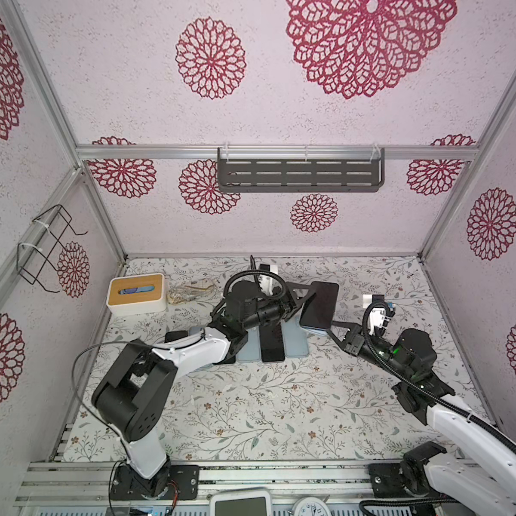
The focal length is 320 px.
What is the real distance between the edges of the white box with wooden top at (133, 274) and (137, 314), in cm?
14.0
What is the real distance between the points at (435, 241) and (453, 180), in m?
0.240
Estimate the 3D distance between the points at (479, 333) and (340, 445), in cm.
57.5
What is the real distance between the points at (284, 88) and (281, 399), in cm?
82.8
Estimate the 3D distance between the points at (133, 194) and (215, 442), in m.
0.810
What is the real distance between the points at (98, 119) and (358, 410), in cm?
107.1
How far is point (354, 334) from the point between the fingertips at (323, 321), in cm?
8.0
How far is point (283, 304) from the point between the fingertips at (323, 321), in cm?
10.2
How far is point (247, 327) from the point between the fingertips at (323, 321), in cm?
17.4
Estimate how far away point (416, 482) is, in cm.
67.1
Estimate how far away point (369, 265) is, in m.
1.216
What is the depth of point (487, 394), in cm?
94.8
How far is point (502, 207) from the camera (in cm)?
89.7
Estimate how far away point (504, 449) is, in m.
0.475
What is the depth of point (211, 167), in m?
0.999
